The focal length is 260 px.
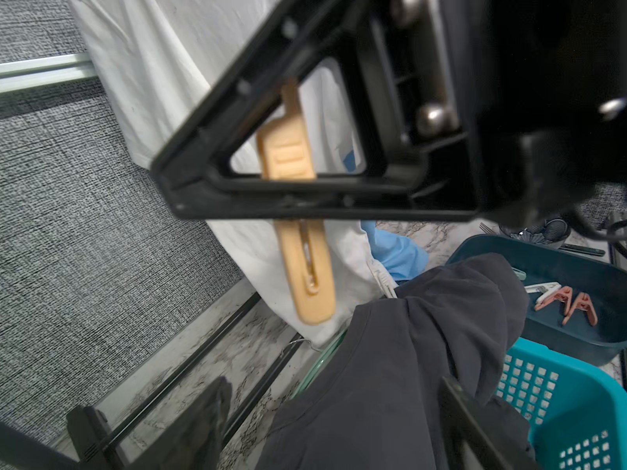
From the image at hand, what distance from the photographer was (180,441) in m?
0.075

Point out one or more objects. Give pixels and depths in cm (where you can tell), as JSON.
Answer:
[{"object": "beige clothespin", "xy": [308, 268]}, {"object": "dark t-shirt", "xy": [410, 366], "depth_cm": 28.4}]

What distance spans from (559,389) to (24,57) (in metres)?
0.791

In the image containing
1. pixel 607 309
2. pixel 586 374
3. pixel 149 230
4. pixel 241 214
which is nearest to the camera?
pixel 241 214

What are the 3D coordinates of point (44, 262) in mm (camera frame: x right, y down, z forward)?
(-449, 43, 464)

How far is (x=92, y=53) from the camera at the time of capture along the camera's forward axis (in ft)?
1.293

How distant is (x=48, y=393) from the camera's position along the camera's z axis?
1.592ft

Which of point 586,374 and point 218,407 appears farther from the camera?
point 586,374

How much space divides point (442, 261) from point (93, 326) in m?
0.710

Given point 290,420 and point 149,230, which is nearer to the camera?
point 290,420

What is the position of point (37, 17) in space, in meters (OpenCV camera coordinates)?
(-0.395, -0.292, 0.405)

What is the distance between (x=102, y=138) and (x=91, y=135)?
0.014 meters

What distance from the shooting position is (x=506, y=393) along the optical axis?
0.303 m

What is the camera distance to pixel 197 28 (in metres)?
0.321

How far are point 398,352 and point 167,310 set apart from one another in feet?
1.740

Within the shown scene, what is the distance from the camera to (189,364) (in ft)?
1.583

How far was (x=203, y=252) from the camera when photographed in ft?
2.139

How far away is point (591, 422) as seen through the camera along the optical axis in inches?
9.21
